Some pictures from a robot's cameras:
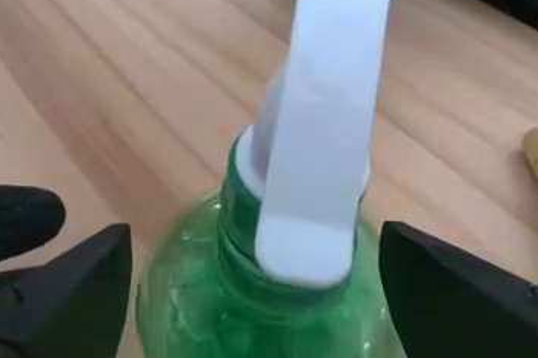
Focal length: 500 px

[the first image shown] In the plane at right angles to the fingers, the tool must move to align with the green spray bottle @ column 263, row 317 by 0.00 metres to the right and 0.03 metres down.
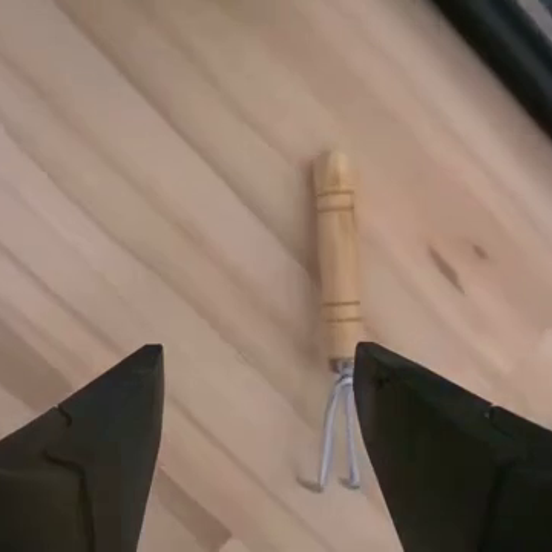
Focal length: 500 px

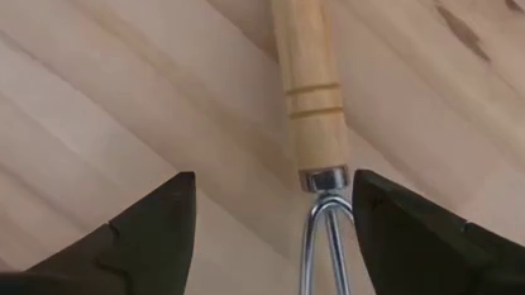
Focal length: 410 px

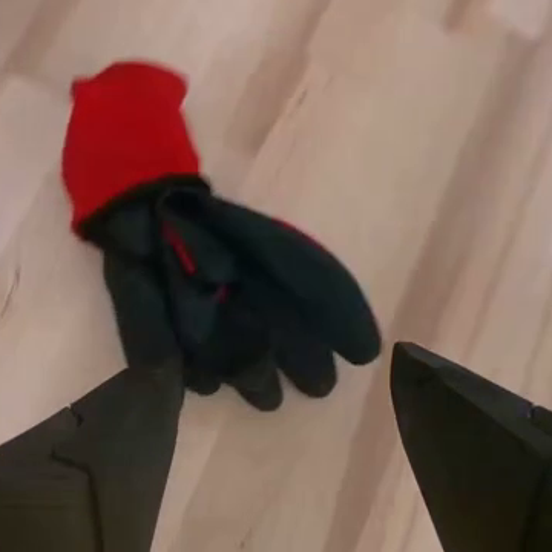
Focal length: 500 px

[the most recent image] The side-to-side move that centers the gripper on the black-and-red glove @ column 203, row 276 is 0.03 metres to the left.
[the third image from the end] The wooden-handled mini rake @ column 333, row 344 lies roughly 0.12 metres from the fingertips.
